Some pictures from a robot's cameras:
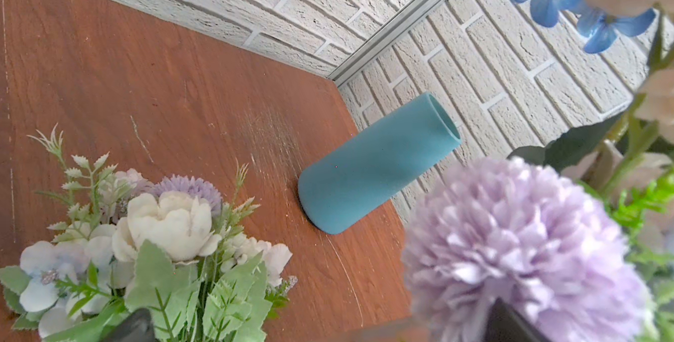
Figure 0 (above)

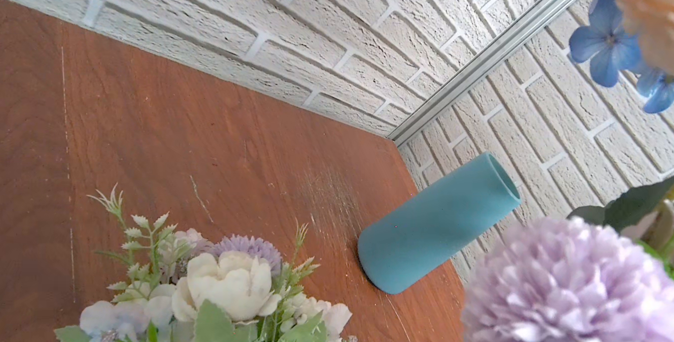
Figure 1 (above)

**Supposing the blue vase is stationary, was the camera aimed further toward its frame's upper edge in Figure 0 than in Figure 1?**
no

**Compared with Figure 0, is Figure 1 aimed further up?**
yes

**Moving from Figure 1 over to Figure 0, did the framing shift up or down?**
down

